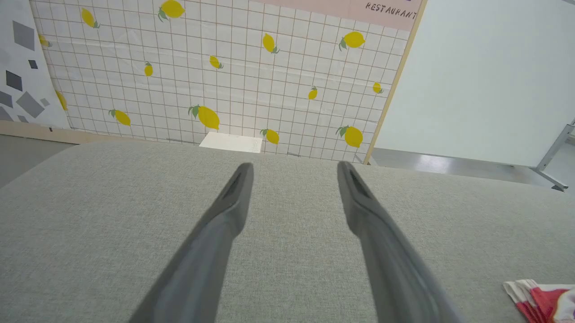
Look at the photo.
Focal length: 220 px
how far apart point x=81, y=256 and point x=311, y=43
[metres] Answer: Around 0.761 m.
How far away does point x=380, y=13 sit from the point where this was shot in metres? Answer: Around 0.691 m.
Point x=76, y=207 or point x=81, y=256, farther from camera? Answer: Point x=76, y=207.
